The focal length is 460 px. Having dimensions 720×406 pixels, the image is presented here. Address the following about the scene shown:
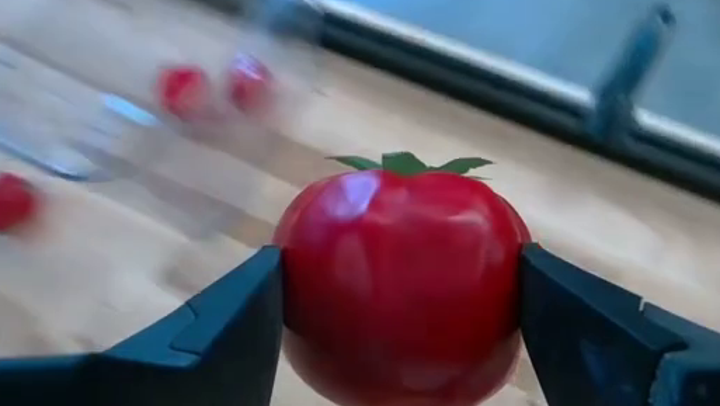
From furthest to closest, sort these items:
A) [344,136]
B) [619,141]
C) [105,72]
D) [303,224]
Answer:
[105,72], [344,136], [619,141], [303,224]

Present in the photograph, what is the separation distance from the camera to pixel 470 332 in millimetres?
97

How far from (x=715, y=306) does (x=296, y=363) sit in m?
0.240

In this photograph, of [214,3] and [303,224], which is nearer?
[303,224]

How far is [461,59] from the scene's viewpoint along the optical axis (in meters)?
0.283

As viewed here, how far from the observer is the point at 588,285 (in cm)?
8.2

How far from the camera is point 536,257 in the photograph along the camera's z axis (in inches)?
3.84

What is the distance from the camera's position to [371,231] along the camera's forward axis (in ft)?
0.322

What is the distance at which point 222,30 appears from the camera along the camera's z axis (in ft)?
1.061

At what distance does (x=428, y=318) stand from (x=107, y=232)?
24.6 cm

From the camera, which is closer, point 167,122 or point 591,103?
point 591,103

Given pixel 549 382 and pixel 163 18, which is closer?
pixel 549 382

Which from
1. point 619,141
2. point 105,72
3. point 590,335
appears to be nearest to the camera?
point 590,335

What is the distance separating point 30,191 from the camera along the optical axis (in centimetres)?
27.6

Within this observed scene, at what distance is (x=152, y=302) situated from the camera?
0.259 m

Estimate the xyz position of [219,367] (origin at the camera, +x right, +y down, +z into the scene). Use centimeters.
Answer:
(-2.0, 2.4, 6.6)

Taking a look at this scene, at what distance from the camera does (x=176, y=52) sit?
0.320 m

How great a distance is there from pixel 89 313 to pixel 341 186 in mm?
222

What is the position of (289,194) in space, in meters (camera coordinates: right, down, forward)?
(-0.042, -0.005, 0.277)

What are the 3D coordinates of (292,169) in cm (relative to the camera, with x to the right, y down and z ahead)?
(-4.2, -2.1, 28.3)

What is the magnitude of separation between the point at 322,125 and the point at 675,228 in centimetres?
21.6

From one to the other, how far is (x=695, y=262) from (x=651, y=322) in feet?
0.744

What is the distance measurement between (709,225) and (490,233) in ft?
0.742
